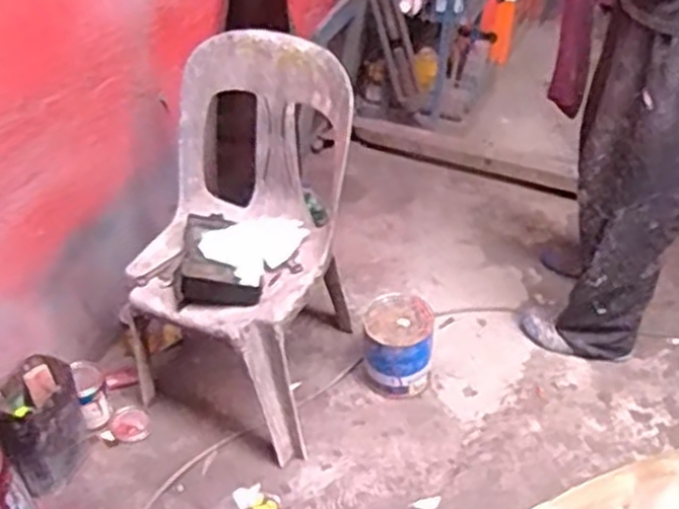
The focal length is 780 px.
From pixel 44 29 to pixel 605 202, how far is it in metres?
1.174

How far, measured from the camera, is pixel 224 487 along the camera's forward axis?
170.3 centimetres

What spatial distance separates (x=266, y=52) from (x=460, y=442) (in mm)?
963

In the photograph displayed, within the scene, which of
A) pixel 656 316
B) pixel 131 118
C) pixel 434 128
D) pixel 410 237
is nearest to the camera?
pixel 131 118

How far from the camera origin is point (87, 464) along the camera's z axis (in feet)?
5.757

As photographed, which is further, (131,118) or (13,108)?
(131,118)

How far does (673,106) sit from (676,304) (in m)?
0.841

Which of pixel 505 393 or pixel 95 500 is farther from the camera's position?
pixel 505 393

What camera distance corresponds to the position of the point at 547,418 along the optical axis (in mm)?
1807

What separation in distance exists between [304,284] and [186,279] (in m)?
0.242

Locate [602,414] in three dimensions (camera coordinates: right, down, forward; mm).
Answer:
(626, 381, 1812)

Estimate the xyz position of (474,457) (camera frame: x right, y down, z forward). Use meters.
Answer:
(0.309, 0.466, 1.738)

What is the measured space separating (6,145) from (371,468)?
1015 mm

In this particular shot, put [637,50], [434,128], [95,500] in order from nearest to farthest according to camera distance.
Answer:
1. [637,50]
2. [95,500]
3. [434,128]

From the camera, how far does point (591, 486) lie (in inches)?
24.67

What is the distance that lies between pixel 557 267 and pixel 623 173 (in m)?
0.666

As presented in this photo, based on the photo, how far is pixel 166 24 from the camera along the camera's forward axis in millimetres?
1905

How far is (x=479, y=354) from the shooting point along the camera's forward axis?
1.998m

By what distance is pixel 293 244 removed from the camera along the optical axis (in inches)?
67.36

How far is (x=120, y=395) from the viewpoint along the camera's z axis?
75.67 inches

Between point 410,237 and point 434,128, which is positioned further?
point 434,128

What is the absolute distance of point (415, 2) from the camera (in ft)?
8.634

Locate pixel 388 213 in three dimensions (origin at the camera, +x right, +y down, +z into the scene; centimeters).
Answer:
(15.3, -12.4, 243.1)
